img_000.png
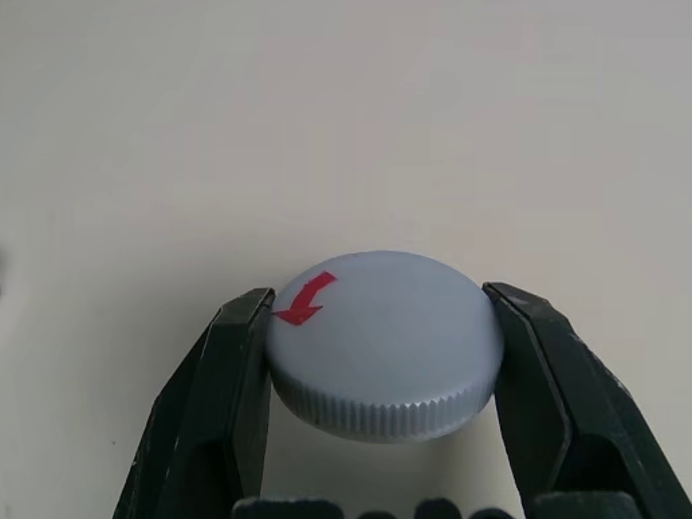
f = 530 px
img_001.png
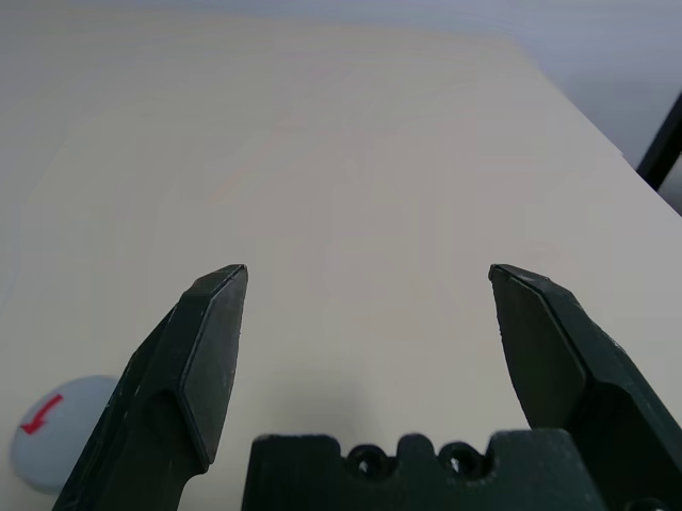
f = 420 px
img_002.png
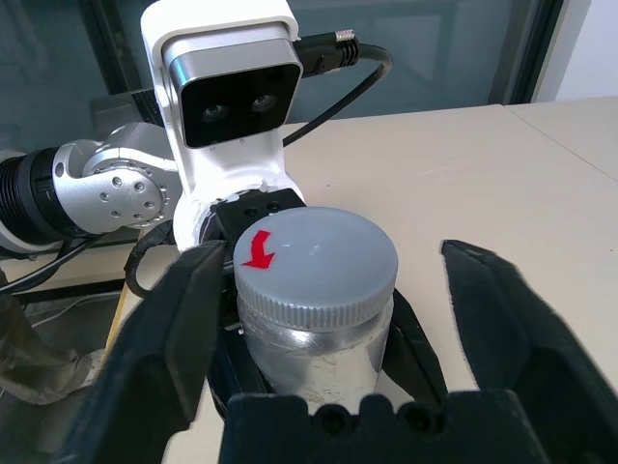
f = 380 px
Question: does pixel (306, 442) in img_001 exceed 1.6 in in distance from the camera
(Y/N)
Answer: Y.

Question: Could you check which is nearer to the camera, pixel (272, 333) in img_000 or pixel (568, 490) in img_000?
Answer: Pixel (568, 490) in img_000.

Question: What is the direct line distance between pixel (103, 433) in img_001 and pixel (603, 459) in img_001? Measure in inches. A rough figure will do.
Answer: 3 in.

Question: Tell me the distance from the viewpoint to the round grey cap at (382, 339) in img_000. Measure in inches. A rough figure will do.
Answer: 4 in.

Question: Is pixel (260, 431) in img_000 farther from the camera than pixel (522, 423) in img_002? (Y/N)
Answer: Y.

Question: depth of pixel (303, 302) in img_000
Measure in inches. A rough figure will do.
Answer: 4 in.

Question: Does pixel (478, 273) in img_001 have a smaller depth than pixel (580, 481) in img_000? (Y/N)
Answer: N.

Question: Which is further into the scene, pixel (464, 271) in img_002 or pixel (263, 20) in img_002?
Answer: Pixel (263, 20) in img_002.

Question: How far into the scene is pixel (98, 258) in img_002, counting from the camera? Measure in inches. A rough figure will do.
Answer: 38 in.

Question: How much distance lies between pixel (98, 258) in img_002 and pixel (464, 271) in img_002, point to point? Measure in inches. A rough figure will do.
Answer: 40 in.

